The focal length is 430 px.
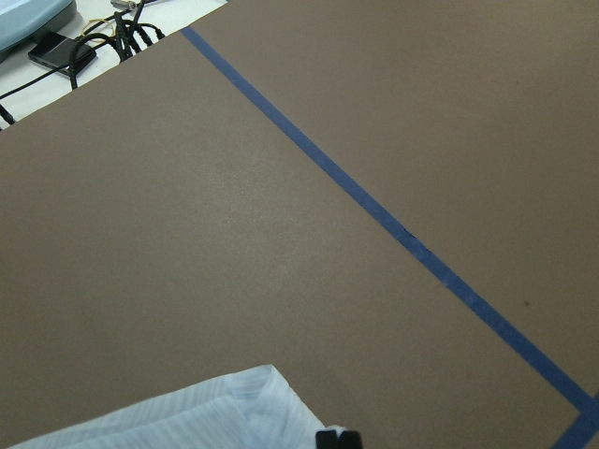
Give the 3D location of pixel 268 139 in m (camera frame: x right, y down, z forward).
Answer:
(-0.024, -0.061, 0.317)

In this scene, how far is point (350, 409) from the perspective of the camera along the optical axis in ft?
0.738

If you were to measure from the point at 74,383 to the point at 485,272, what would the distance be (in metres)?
0.244

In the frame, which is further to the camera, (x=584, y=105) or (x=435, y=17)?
(x=435, y=17)

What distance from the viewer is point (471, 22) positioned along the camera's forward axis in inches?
14.24

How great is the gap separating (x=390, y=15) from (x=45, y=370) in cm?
36.9

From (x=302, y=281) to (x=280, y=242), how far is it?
30 mm

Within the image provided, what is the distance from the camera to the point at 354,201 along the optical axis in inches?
11.28

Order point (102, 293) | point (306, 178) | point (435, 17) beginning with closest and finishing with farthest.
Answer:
point (102, 293) → point (306, 178) → point (435, 17)

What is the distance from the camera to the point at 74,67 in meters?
0.473

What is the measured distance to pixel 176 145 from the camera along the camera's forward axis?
321 millimetres

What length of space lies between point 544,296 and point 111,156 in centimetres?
30.2

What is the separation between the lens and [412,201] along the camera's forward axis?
28.3 centimetres

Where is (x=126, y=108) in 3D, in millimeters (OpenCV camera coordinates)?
(-138, -92, 344)

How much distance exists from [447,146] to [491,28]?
0.132 meters

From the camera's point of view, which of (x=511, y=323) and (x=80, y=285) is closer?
(x=511, y=323)

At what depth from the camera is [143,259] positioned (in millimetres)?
277

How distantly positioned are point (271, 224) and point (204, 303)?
0.216 ft

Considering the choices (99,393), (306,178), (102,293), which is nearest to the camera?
(99,393)

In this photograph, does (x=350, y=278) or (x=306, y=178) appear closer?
(x=350, y=278)

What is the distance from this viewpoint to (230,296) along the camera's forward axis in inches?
10.28

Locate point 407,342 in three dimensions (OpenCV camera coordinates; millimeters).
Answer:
(59, 66, 239)

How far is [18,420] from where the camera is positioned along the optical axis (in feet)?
0.770
